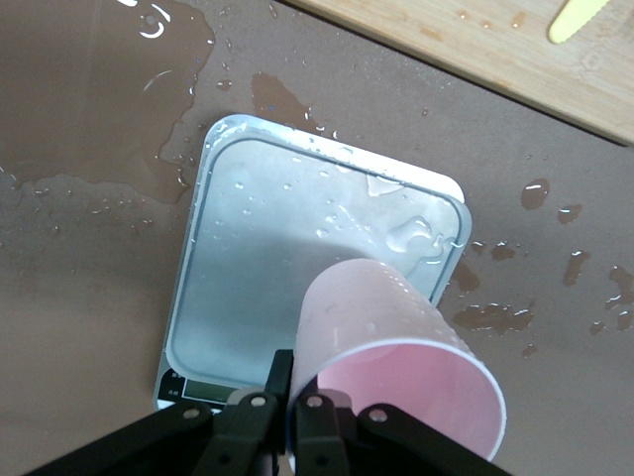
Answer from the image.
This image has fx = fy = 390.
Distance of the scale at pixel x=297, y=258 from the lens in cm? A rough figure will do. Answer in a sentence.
The photo places the scale at pixel x=297, y=258 at a depth of 20 centimetres.
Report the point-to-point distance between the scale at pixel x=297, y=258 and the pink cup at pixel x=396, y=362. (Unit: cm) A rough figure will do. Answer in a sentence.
Taking depth into account, the scale at pixel x=297, y=258 and the pink cup at pixel x=396, y=362 are 7 centimetres apart.
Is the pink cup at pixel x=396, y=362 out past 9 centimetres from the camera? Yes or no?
yes
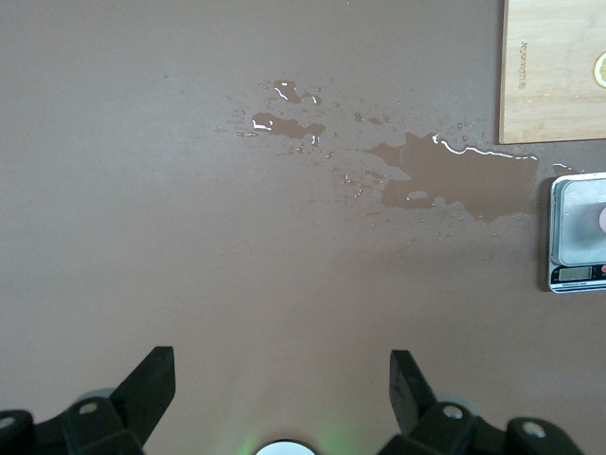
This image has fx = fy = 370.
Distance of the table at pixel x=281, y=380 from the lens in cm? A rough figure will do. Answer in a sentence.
The photo places the table at pixel x=281, y=380 at a depth of 70 centimetres.
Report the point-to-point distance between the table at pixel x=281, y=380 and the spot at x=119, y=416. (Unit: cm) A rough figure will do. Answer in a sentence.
Taking depth into account, the table at pixel x=281, y=380 and the spot at x=119, y=416 are 63 centimetres apart.
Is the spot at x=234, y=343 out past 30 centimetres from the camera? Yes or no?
yes
